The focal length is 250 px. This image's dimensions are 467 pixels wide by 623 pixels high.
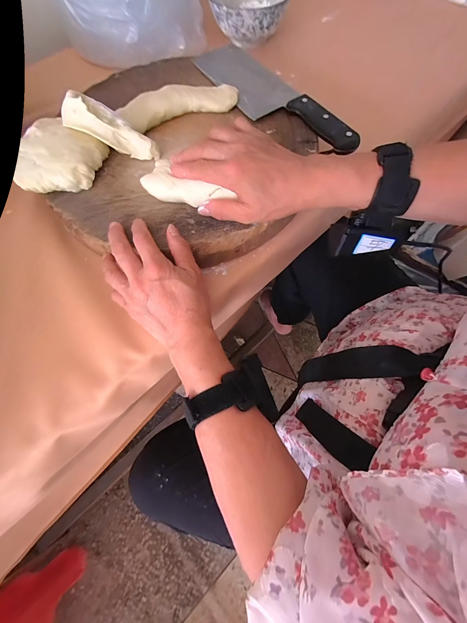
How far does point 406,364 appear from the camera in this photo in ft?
0.725

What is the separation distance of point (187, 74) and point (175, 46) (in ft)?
0.396

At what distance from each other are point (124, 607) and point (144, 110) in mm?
1204

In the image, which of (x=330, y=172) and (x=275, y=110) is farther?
(x=275, y=110)

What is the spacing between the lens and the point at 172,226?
0.258 meters

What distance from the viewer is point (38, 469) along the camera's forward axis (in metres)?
0.249

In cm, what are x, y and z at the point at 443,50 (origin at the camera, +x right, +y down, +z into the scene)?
(44.6, -55.4, 53.0)

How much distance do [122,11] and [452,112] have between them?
776 millimetres

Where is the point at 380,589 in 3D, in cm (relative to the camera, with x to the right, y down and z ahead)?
(6.7, 12.7, 11.4)

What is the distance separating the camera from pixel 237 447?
19.2 centimetres

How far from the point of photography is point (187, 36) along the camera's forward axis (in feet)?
1.423

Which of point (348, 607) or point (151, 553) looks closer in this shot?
point (348, 607)

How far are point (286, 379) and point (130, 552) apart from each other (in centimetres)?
72.6

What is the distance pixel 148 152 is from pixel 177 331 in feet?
0.757

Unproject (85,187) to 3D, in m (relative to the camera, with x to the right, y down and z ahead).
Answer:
(-0.175, -0.147, 0.296)

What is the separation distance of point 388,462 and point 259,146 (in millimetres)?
275

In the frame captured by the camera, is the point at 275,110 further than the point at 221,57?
No

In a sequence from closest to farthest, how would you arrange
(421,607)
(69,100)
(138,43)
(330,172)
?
(421,607) → (330,172) → (69,100) → (138,43)

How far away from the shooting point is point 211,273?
0.298 metres

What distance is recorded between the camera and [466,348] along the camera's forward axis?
179 millimetres

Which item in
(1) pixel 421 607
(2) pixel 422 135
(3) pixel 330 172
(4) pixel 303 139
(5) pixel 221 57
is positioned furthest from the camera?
(2) pixel 422 135

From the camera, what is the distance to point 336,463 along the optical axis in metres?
0.232

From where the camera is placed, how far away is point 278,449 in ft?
0.665
